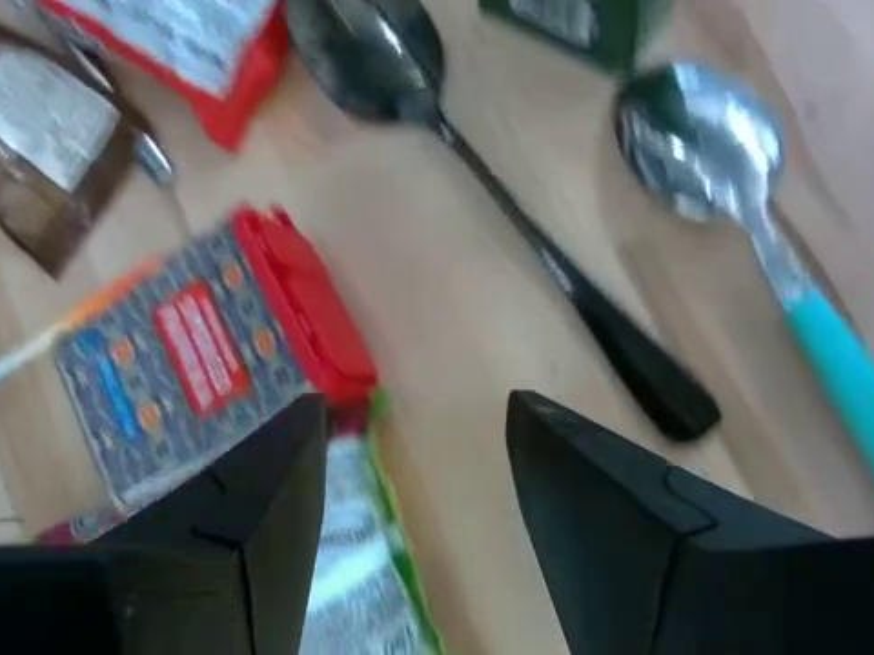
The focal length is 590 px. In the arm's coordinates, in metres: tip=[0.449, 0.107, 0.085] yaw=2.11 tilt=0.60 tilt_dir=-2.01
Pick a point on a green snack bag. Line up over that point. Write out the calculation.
Green snack bag: at (359, 564)
Where the gripper would land: (503, 415)
Error right in the picture ≈ -0.035 m
Error up in the picture ≈ -0.041 m
Picture right, in the arm's axes = (cos(yaw), sin(yaw)) = (cos(2.11), sin(2.11)) = (-0.513, 0.858)
Picture up, in the arm's axes = (-sin(yaw), cos(yaw)) = (-0.858, -0.513)
Move = error right · picture right + error up · picture up = -0.035 · (-0.513, 0.858) + (-0.041) · (-0.858, -0.513) = (0.053, -0.009) m
New position = tip + move = (0.449, 0.107) + (0.053, -0.009) = (0.502, 0.098) m
Distance to move = √(0.053² + (-0.009)²) = 0.054 m
Already lined up (within 0.02 m)? 0.054 ≥ 0.02, so no
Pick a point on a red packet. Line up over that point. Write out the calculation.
Red packet: at (184, 372)
Where the gripper would land: (503, 415)
Error right in the picture ≈ -0.085 m
Error up in the picture ≈ 0.014 m
Picture right, in the arm's axes = (cos(yaw), sin(yaw)) = (cos(2.11), sin(2.11)) = (-0.513, 0.858)
Picture up, in the arm's axes = (-sin(yaw), cos(yaw)) = (-0.858, -0.513)
Move = error right · picture right + error up · picture up = -0.085 · (-0.513, 0.858) + 0.014 · (-0.858, -0.513) = (0.032, -0.080) m
New position = tip + move = (0.449, 0.107) + (0.032, -0.080) = (0.481, 0.027) m
Distance to move = √(0.032² + (-0.080)²) = 0.086 m
Already lined up (within 0.02 m)? 0.086 ≥ 0.02, so no
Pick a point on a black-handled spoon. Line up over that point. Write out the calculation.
Black-handled spoon: at (521, 219)
Where the gripper would land: (503, 415)
Error right in the picture ≈ 0.008 m
Error up in the picture ≈ 0.064 m
Picture right, in the arm's axes = (cos(yaw), sin(yaw)) = (cos(2.11), sin(2.11)) = (-0.513, 0.858)
Picture up, in the arm's axes = (-sin(yaw), cos(yaw)) = (-0.858, -0.513)
Move = error right · picture right + error up · picture up = 0.008 · (-0.513, 0.858) + 0.064 · (-0.858, -0.513) = (-0.059, -0.026) m
New position = tip + move = (0.449, 0.107) + (-0.059, -0.026) = (0.390, 0.081) m
Distance to move = √((-0.059)² + (-0.026)²) = 0.064 m
Already lined up (within 0.02 m)? 0.064 ≥ 0.02, so no
